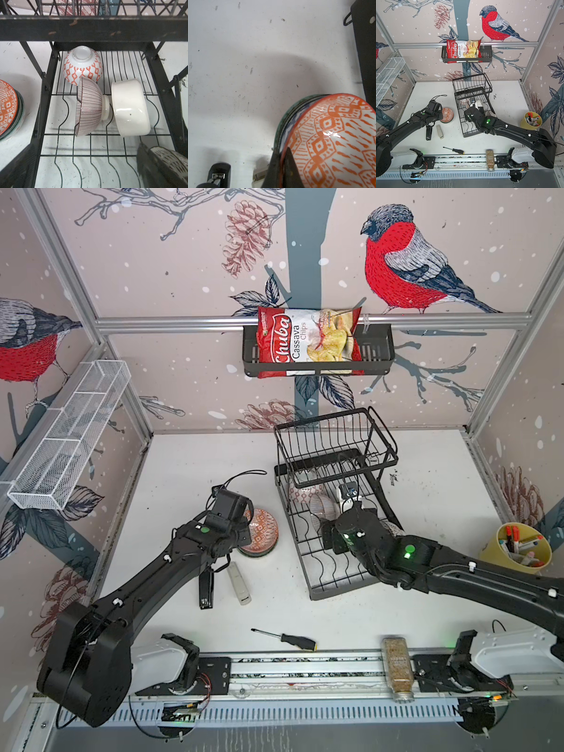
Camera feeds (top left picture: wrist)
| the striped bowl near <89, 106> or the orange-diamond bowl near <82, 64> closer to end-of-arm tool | The striped bowl |
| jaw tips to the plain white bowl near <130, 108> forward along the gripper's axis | 3.7 inches |
